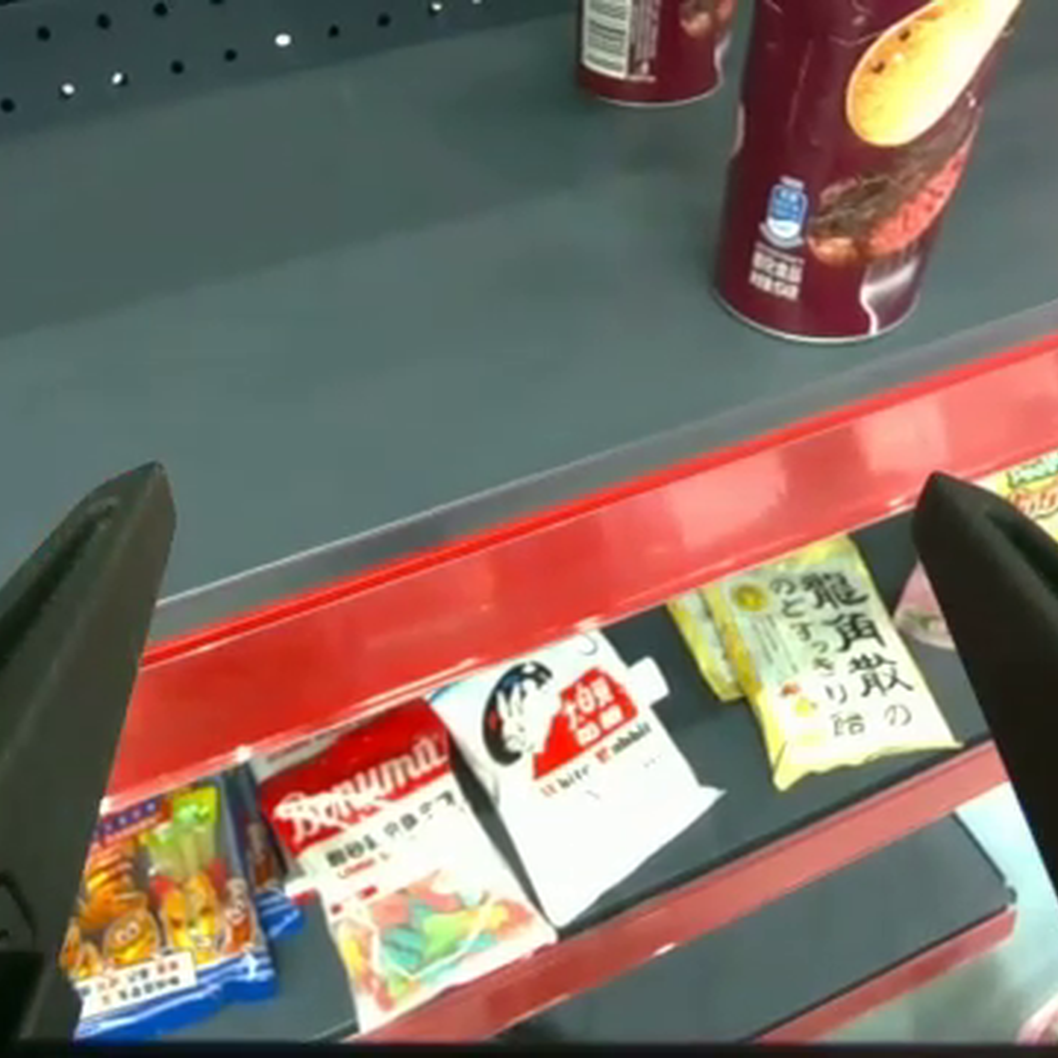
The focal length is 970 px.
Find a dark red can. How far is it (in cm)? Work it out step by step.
Position in the image: (850, 177)
Endpoints: (739, 143), (959, 179)
Apparent size = sqrt((959 - 739)**2 + (179 - 143)**2) = 223 px
True size ~ 6.0 cm
Distance = focal length * true size / apparent size = 970 * 6.0 / 223 = 26.1 cm
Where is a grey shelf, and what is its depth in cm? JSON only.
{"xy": [274, 383], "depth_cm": 30.3}
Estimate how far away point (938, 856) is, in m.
0.988
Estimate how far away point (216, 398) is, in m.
0.300
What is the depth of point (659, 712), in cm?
67.9
